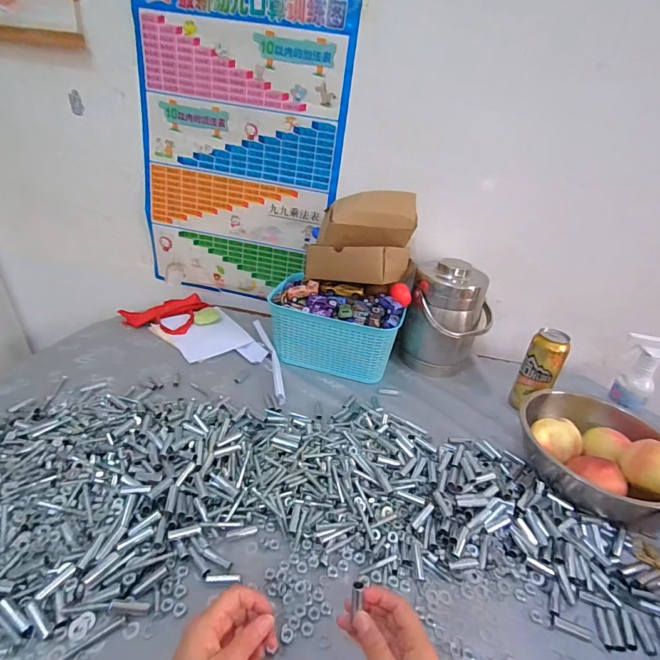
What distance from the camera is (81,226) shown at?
1.216m

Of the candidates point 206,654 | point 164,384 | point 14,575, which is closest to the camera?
point 206,654

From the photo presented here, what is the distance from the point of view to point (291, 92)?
2.620 ft

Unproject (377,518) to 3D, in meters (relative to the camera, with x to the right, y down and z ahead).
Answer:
(0.064, 0.254, 0.531)

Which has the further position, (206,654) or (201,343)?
(201,343)

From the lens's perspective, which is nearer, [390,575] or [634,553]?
[390,575]

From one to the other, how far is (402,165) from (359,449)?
0.661m

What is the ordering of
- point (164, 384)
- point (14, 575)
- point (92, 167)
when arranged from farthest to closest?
point (92, 167)
point (164, 384)
point (14, 575)

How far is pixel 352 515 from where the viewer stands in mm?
527

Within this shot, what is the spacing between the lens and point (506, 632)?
442mm

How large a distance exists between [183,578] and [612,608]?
506 mm

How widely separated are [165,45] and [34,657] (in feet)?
3.311

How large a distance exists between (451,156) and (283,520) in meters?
0.853

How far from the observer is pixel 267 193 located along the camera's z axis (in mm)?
910

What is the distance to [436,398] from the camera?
0.811 m

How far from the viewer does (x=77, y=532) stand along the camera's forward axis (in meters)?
0.466

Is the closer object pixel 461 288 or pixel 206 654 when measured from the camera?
pixel 206 654

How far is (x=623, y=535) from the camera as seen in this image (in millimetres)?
552

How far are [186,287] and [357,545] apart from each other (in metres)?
0.814

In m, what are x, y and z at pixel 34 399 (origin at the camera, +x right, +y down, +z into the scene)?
(-0.509, 0.120, 0.674)

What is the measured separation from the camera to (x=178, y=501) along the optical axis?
506 millimetres

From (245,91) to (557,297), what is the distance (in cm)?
86.7

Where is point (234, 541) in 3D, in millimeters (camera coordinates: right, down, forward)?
(-120, 266, 495)
